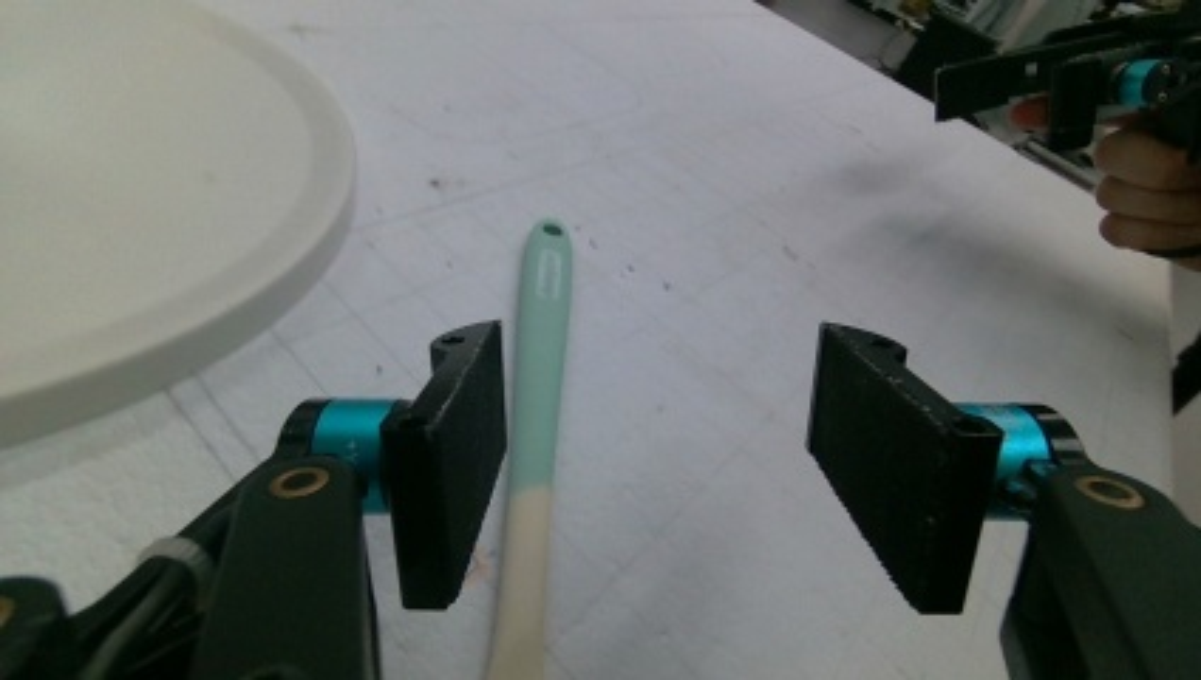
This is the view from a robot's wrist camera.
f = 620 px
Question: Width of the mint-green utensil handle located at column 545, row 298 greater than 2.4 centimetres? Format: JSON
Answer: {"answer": false}

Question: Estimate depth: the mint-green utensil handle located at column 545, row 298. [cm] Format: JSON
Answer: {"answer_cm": 18.5}

